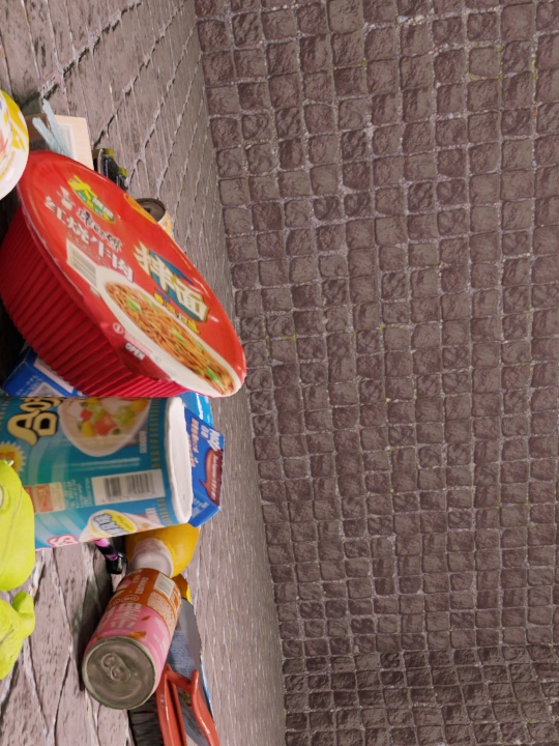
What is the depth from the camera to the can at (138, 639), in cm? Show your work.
Edges: (158, 571), (105, 706)
Real size across the view ≈ 11.3 cm
Size in the image = sqrt((158 - 105)^2 + (706 - 571)^2) = 145 px
Focal length ≈ 950 px
Distance = focal length * real size / size in the image = 950 * 11.3 / 145 = 74.0 cm
